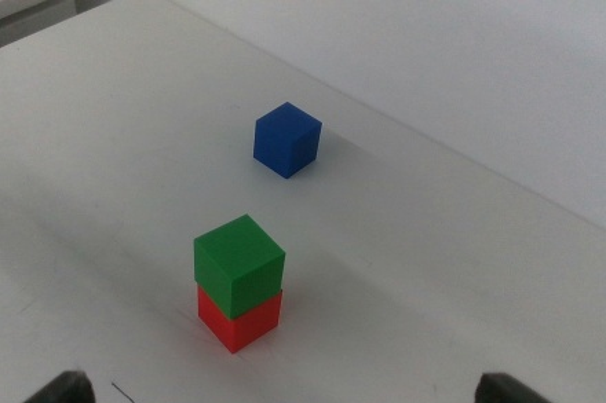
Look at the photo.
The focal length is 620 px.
(1) On screen, must the green cube near (240, 256) move down or up to reach the blue cube near (288, 128)?
Solution: Up
(2) Would a finger opening of 5 cm be too small for the blue cube near (288, 128)?
Solution: Yes
(3) Does the green cube near (240, 256) measure under 9.7 cm across?
Solution: Yes
